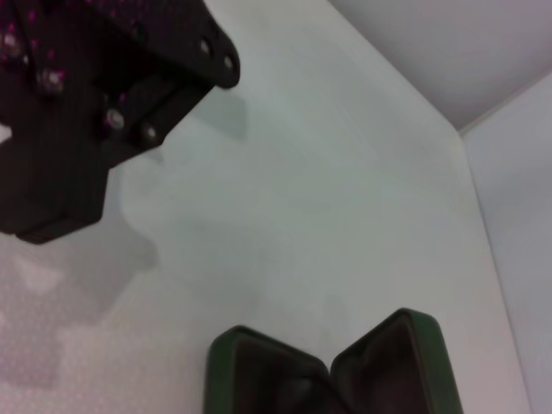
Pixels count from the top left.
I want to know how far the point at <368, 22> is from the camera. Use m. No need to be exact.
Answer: About 0.60m.
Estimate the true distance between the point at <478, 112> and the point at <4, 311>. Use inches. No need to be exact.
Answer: It's about 24in.
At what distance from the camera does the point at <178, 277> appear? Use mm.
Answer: Roughly 233mm from the viewpoint.
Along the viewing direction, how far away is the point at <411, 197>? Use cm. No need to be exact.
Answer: 46cm.
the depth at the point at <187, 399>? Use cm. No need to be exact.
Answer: Roughly 21cm.
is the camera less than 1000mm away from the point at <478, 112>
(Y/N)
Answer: Y.
